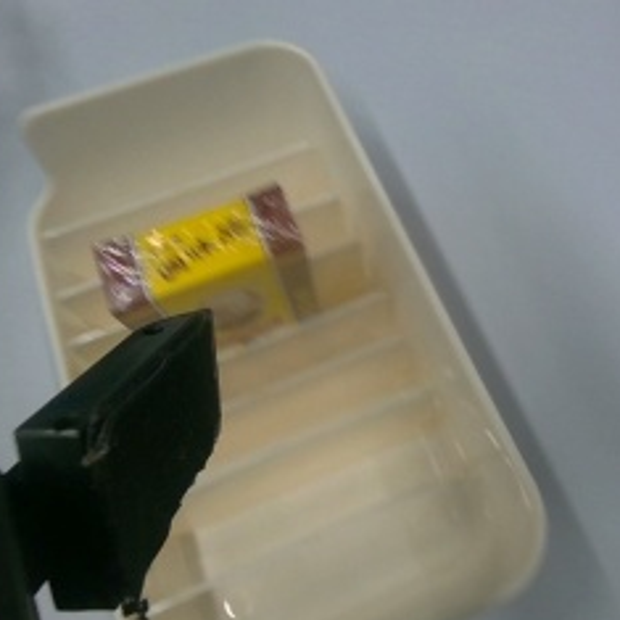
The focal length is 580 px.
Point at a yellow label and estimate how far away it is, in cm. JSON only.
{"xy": [204, 262], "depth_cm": 16.7}
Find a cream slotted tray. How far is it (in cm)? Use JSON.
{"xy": [360, 523], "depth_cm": 25.8}
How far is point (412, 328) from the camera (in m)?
0.22
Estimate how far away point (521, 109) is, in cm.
35.2
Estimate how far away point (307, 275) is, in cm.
19.0
